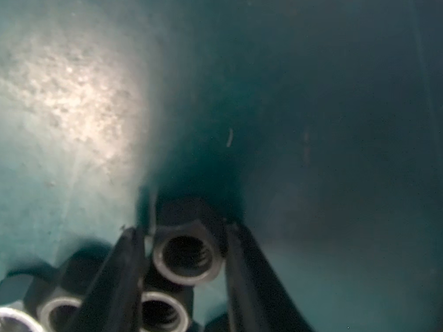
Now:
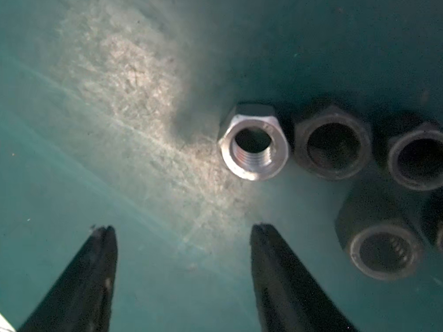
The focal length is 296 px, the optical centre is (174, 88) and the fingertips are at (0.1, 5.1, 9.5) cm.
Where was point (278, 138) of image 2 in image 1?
[32, 327]
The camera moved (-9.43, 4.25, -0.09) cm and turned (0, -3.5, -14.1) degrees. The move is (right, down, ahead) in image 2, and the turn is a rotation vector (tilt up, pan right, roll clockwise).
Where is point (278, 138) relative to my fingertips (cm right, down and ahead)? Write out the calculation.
Same point in image 1: (32, 327)
Lens distortion: small
Corrected for the turn = (32, 327) rotated by (0, 3.5, 14.1) degrees = (2, 281)
Disparity in x = 2 − 278 = -276 px
Pixels from centre = 2 − 174 = -172 px
Depth = (focal length × move right − pixels from centre × move ahead) / disparity = (296 × (-9.43) − (-172) × (-0.09)) / (-276) = (-2791.28 − 15.48) / (-276) = -2806.76 / (-276) = 10.2 cm
Right of the camera = (x − centre x) × depth / focal length = (278 − 174) × 10.2 / 296 = 3.6 cm
Down from the camera = (y − centre y) × depth / focal length = (138 − 88) × 10.2 / 296 = 1.7 cm
Offset = (right, down, depth) − fingertips = (3.6, 1.7, 10.2) − (0.1, 5.1, 9.5) = (3.5, -3.4, 0.7) cm
Would closing now pinch that exact spot? no
